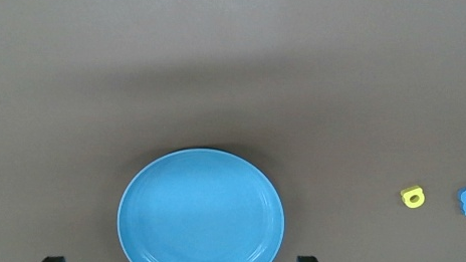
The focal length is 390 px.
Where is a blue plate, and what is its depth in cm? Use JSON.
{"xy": [200, 218], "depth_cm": 47.9}
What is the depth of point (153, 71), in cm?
43.9
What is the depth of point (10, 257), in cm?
50.0
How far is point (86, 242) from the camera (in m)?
0.495
